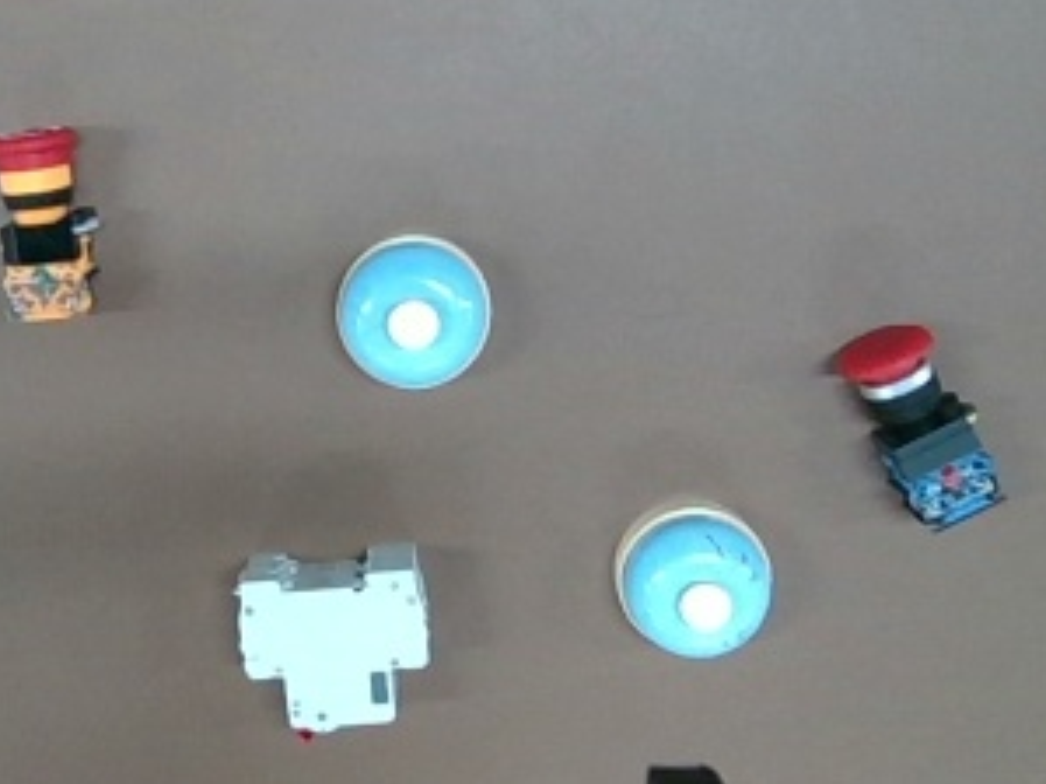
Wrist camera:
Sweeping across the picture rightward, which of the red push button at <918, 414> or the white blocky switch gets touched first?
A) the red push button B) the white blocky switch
B)
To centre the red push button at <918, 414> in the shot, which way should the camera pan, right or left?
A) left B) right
B)
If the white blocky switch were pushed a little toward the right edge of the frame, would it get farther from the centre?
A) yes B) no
B)
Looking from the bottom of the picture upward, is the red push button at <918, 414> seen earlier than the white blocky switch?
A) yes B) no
B)
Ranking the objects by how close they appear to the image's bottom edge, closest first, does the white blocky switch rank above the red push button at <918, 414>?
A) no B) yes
B)
